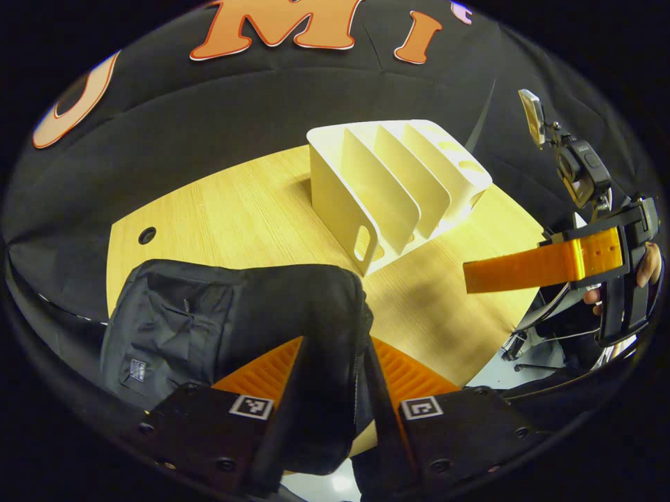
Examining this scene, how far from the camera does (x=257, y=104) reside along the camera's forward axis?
0.430 metres

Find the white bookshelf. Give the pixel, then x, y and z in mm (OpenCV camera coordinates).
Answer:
[388, 188], at (98, -130, 387)

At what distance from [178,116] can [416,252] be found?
66.5 centimetres

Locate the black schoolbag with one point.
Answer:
(199,313)

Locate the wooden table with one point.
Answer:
(235, 209)

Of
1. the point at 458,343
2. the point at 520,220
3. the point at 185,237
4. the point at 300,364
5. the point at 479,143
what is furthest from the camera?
the point at 479,143

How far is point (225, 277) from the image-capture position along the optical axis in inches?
12.80

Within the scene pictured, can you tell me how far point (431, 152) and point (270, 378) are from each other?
0.566m

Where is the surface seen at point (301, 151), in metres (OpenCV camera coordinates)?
(-0.106, -0.367, 0.654)

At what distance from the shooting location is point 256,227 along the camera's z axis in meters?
0.475

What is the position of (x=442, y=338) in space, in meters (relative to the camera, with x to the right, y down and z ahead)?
(0.208, 0.189, 0.362)

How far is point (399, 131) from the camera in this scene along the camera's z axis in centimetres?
47.6

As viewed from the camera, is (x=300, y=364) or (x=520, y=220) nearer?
(x=300, y=364)

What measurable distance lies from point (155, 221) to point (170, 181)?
0.442ft

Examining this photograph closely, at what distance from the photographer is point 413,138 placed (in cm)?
47.5

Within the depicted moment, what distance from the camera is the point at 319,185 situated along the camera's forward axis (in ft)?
1.354

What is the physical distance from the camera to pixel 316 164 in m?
0.381

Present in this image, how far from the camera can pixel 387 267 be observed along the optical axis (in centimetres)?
44.4

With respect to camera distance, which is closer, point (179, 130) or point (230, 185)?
point (179, 130)

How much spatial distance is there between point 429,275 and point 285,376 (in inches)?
16.40
